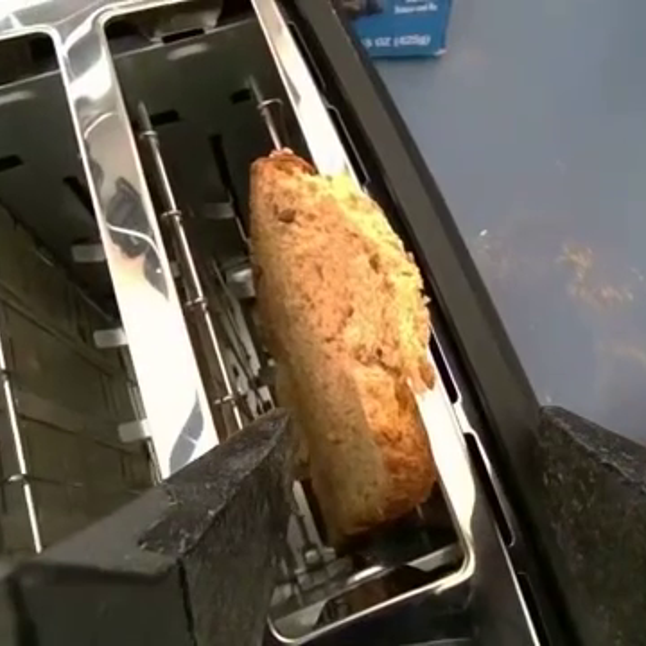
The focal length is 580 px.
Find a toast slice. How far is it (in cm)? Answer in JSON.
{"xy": [340, 341], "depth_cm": 11.2}
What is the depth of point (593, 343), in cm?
30.8
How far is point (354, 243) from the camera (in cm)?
11.4
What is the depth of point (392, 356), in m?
0.107
